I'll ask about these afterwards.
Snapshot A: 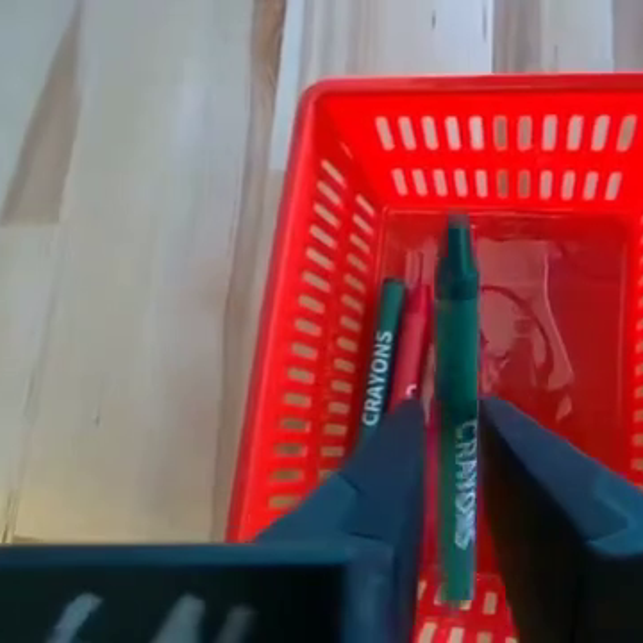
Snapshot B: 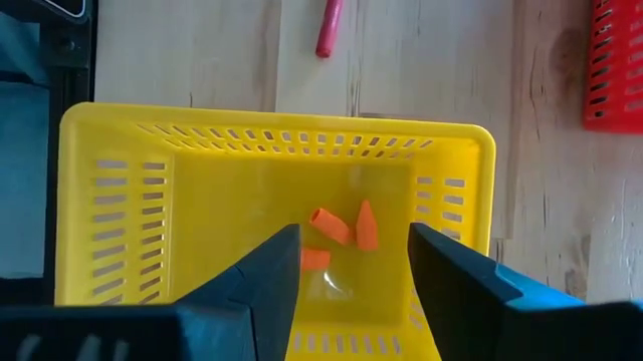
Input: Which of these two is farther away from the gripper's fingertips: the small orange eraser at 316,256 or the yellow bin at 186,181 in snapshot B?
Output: the yellow bin
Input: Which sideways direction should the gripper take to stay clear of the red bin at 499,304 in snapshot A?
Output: left
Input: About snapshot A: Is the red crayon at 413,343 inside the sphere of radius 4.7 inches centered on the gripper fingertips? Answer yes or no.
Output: yes
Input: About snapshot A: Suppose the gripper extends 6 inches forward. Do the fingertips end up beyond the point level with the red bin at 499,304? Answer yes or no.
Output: yes
